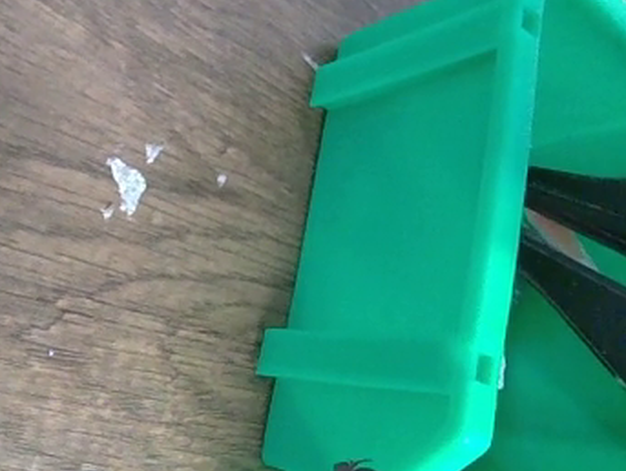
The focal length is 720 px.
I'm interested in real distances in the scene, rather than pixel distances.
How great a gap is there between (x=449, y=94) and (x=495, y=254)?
53mm

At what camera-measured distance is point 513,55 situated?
7.25 inches

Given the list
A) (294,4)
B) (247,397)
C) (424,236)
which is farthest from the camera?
(294,4)

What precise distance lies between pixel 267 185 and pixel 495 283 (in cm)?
8.5

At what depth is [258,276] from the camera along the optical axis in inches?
8.79

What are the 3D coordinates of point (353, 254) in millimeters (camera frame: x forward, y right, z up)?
(213, 11, -6)

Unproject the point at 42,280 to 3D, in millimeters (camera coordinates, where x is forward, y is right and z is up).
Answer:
(174, -68, -11)

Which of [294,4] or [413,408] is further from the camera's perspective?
[294,4]

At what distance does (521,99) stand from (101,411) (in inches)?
5.22

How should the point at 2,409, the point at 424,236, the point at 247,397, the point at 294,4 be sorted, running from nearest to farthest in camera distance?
the point at 2,409
the point at 424,236
the point at 247,397
the point at 294,4

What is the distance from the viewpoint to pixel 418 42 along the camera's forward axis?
8.40 inches

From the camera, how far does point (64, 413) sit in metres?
0.17

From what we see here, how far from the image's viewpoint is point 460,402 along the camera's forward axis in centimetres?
16.4

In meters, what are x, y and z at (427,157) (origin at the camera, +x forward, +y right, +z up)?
(0.201, 0.031, 0.021)

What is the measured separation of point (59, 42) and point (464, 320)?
4.89 inches

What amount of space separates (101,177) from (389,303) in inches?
3.32

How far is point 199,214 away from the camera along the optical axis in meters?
0.21

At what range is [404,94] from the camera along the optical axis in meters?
0.22

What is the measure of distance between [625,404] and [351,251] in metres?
0.11

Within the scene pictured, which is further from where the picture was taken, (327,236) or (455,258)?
(327,236)

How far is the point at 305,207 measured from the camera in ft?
0.79

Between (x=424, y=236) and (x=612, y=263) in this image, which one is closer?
(x=424, y=236)

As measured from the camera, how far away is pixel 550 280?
19.7cm
